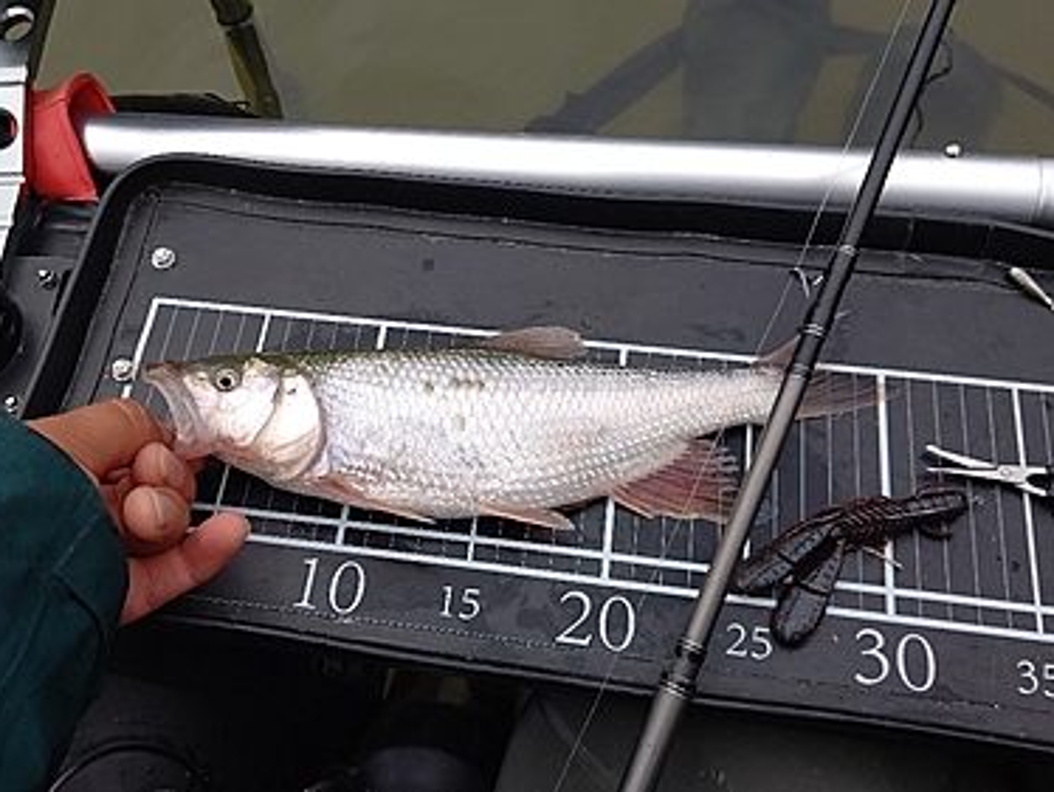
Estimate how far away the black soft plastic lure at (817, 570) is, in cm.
31.3
